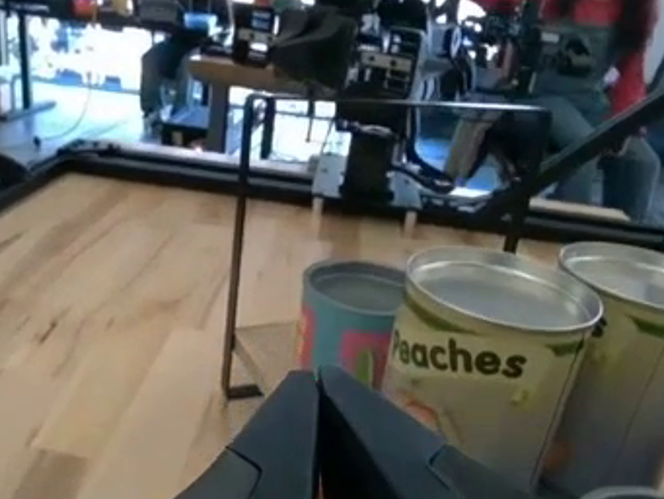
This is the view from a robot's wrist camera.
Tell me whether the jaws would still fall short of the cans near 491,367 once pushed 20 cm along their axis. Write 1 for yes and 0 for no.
0
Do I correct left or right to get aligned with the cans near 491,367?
right
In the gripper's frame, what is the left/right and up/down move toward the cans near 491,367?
6.9 cm to the right, 4.2 cm down
